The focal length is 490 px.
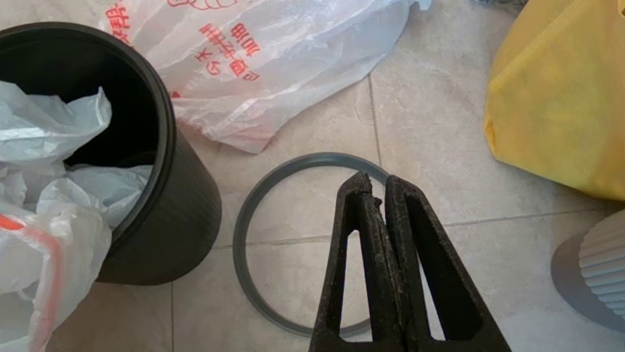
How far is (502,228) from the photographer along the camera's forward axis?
25.58 inches

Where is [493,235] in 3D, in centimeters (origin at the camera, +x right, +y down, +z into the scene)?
(24.8, 8.1, 64.8)

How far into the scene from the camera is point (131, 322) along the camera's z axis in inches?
25.76

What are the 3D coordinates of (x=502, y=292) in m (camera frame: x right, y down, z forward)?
(0.253, 0.156, 0.621)

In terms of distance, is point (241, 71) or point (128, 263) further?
point (241, 71)

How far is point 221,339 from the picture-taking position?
0.64m

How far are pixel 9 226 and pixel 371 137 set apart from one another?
0.49 m

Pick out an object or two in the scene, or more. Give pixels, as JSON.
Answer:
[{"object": "rim hoop", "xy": [261, 268]}]

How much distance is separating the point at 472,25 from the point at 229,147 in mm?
420

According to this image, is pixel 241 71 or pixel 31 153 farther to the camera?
pixel 241 71

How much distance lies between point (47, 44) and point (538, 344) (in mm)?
647

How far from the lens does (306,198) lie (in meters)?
0.69

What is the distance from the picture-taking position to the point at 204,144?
0.72 meters

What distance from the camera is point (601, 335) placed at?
0.59 m

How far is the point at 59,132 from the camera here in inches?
17.00

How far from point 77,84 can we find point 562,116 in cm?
53.6

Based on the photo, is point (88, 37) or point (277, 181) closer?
point (88, 37)

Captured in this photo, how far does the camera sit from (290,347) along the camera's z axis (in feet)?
2.05
